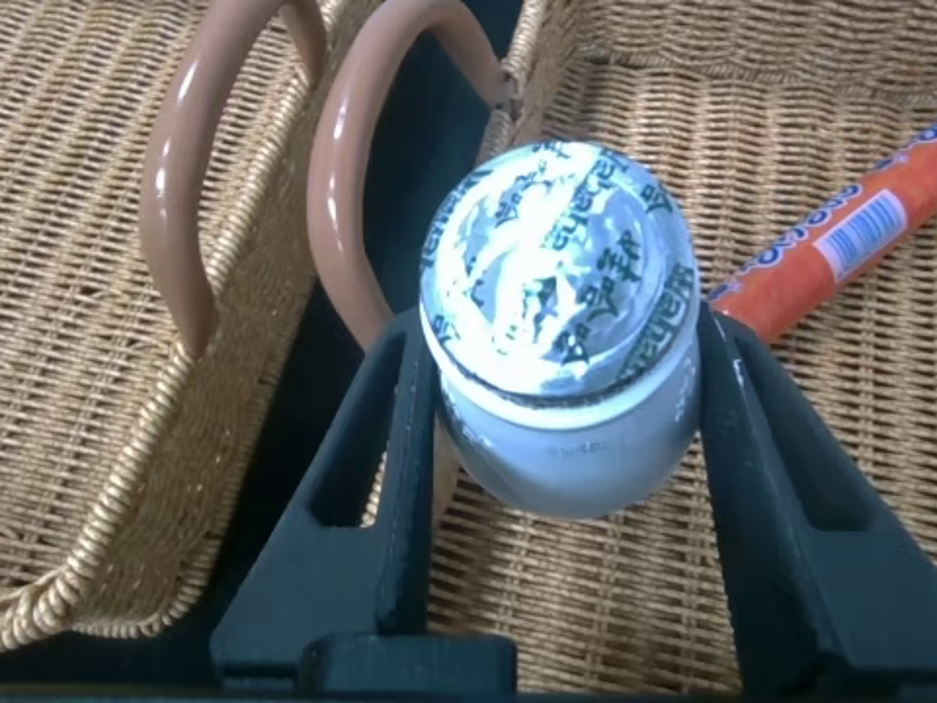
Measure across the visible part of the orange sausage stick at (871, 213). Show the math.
Real span ≈ 2.8 cm
Opposite edges: (850, 186), (895, 243)
Apparent span = sqrt((895 - 850)^2 + (243 - 186)^2) = 73 px
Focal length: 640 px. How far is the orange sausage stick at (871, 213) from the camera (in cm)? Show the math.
Depth = focal length * real span / apparent span = 640 * 2.8 / 73 = 24.5 cm
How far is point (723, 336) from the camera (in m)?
0.10
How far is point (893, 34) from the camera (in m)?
0.27
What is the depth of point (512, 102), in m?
0.22
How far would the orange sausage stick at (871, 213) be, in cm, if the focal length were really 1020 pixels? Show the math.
Depth = focal length * real span / apparent span = 1020 * 2.8 / 73 = 39.1 cm
